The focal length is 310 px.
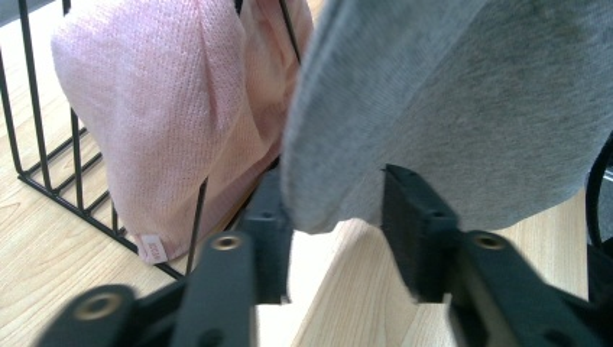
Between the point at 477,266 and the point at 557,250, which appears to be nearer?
the point at 477,266

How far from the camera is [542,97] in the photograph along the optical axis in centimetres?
11.9

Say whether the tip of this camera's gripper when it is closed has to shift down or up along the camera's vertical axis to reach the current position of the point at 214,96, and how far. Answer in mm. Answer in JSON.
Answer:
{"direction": "up", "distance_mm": 37}

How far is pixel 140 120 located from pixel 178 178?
32 mm

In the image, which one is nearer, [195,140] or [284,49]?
[195,140]

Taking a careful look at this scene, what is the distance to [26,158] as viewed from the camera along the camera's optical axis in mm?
249

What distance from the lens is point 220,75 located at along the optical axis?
0.117 meters

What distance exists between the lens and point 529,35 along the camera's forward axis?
10.8 cm

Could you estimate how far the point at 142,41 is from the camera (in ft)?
0.355

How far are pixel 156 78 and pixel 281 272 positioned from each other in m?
0.083

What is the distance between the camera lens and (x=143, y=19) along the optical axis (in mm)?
106

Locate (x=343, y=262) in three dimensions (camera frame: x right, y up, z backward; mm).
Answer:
(27, -66, -234)

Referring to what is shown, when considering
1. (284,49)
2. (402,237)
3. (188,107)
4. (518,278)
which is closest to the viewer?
(518,278)

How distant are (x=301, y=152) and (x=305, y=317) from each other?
16.7 cm

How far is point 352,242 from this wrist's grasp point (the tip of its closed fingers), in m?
0.140

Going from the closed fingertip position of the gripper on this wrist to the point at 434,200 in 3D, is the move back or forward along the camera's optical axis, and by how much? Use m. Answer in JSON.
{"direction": "back", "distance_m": 0.027}

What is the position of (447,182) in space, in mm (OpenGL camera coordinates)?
(69, -5, -153)

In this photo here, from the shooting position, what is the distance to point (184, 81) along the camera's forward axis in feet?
0.372

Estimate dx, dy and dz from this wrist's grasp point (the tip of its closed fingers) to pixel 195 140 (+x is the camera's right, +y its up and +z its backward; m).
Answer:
(-0.055, 0.021, -0.015)

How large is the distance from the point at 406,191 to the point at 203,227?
17.0 cm

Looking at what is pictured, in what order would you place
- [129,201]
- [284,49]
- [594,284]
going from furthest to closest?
[594,284] → [284,49] → [129,201]

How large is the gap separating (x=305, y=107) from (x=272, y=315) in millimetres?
178

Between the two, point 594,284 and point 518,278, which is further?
point 594,284

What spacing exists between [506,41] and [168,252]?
21.4cm

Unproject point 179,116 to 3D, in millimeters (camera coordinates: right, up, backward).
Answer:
(-49, 22, -120)

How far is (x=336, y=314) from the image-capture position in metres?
0.214

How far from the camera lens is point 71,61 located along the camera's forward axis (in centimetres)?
12.1
